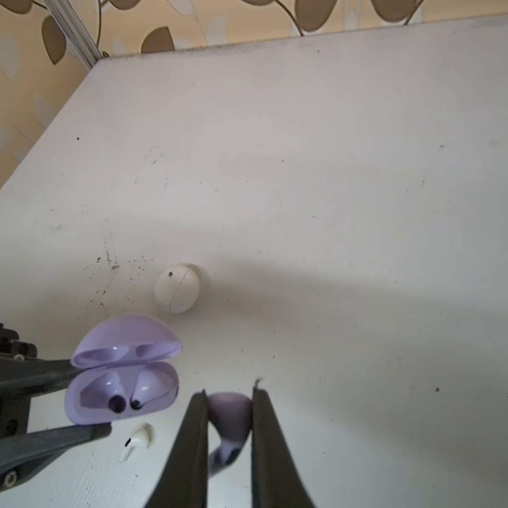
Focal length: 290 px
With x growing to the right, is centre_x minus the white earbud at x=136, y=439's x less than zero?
no
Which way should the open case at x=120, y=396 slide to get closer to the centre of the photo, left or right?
right
